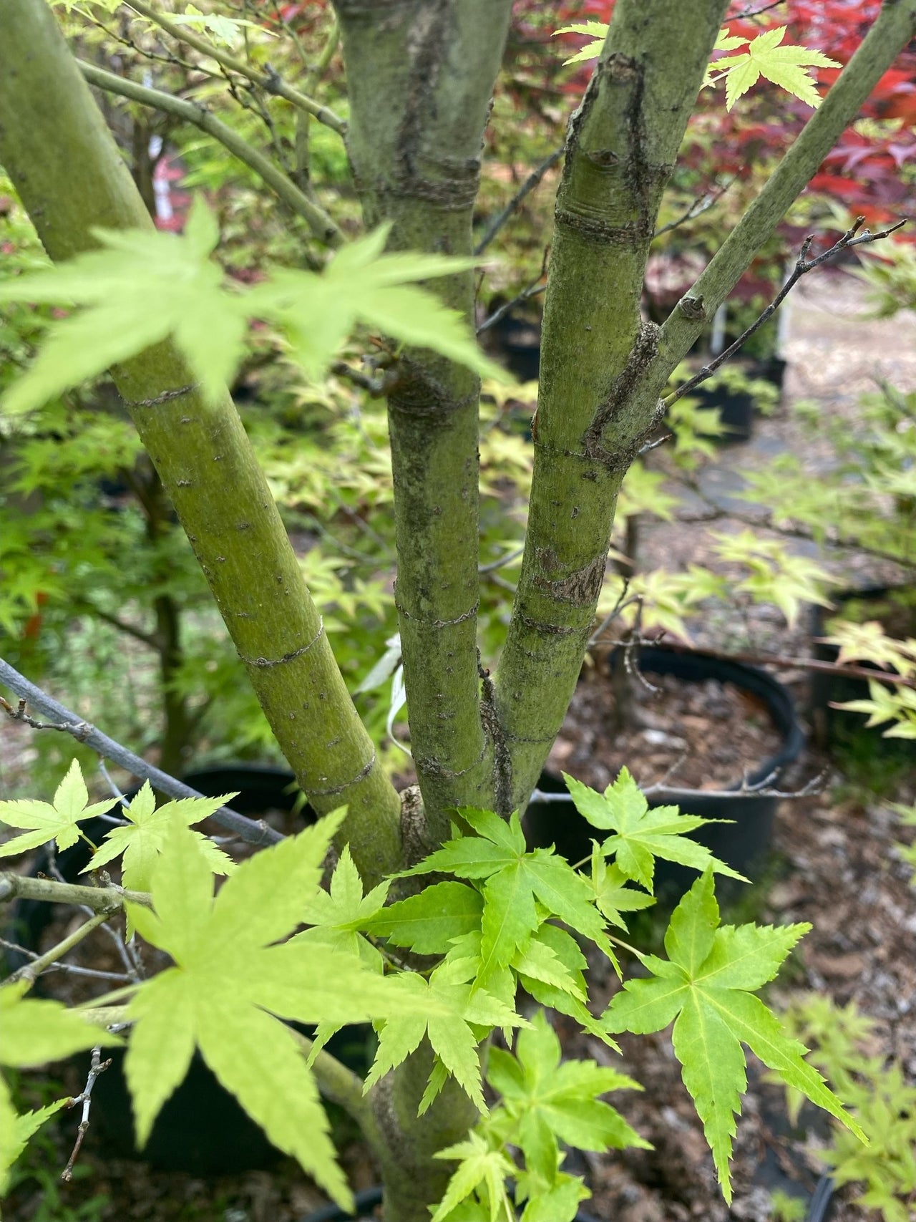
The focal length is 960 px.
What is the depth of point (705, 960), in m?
0.52
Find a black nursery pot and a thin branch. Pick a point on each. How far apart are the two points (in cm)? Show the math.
Black nursery pot: pixel (691, 802), depth: about 113.6 cm
Thin branch: pixel (226, 141), depth: about 56.4 cm
Difference across the image: about 64.9 cm
Depth difference = 113.6 - 56.4 = 57.2 cm
Total distance = sqrt(difference across the image^2 + depth difference^2) = sqrt(64.9^2 + 57.2^2) = 86.5 cm
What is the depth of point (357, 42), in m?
0.33
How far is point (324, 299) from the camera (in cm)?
28.8
